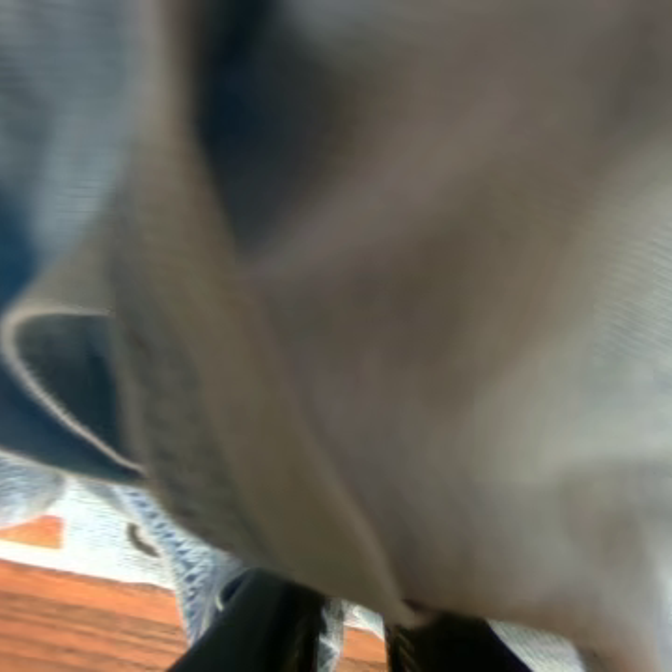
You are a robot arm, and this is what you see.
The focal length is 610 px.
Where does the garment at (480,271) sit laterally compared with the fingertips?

right by 1.4 centimeters

